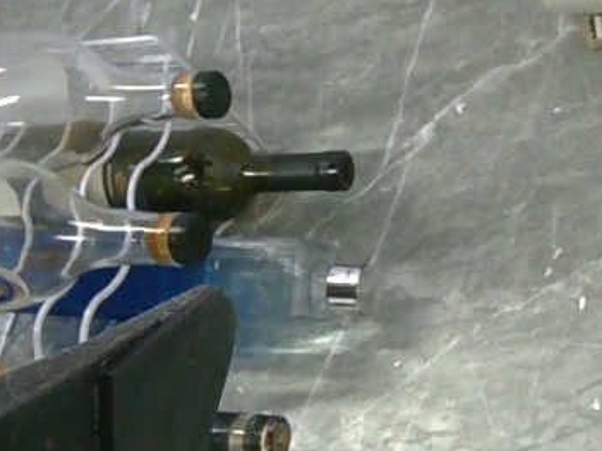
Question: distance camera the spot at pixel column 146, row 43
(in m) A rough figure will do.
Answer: Maybe 0.52 m.

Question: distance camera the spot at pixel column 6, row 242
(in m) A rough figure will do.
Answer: Maybe 0.46 m.

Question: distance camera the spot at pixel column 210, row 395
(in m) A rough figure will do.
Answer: Maybe 0.15 m.

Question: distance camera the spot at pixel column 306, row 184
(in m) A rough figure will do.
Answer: Maybe 0.54 m.

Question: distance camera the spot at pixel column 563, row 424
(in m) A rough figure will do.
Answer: Maybe 0.43 m.

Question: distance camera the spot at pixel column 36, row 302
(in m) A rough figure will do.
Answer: Maybe 0.48 m.

